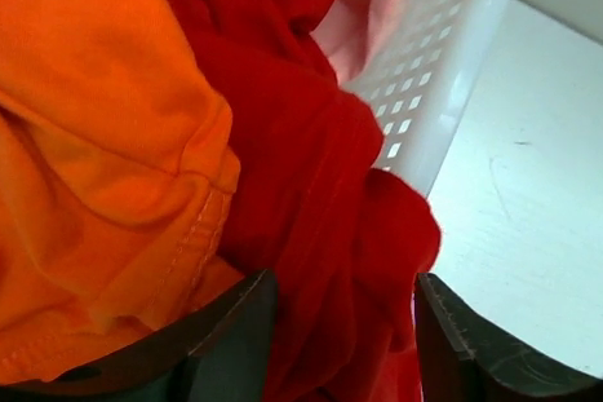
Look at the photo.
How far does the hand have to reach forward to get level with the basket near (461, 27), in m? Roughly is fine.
Around 0.09 m
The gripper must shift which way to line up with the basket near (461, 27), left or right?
Right
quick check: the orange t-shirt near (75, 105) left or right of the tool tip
Left
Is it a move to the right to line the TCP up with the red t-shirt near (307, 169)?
No
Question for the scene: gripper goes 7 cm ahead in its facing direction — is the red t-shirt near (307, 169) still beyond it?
No
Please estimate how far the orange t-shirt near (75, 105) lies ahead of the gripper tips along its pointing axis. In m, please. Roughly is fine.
Around 0.04 m
